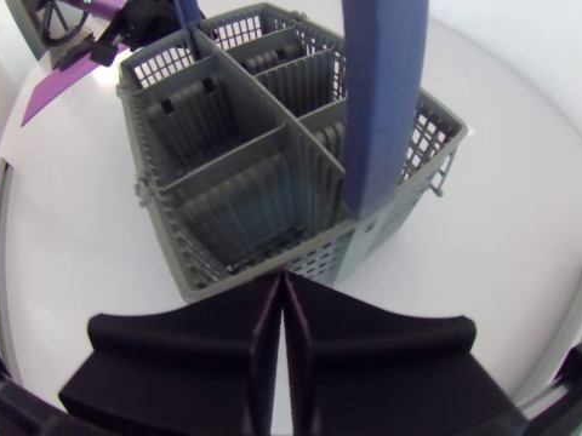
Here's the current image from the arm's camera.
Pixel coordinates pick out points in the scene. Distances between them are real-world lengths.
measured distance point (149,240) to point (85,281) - 87 mm
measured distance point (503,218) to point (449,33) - 420 mm
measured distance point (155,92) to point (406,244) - 228 mm
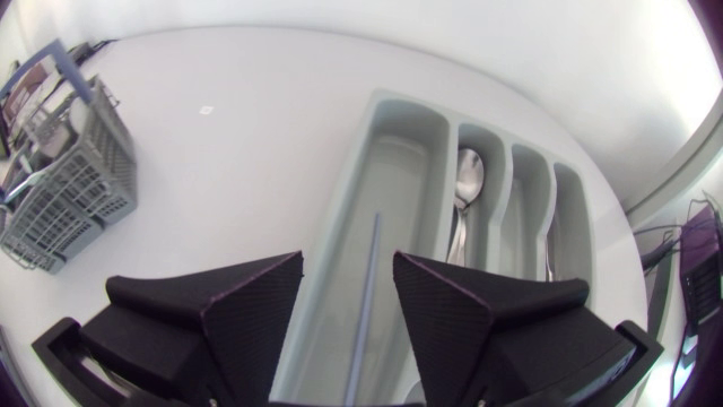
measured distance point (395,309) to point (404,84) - 303 mm
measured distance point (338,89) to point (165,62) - 374 mm
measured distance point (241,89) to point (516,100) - 463 mm
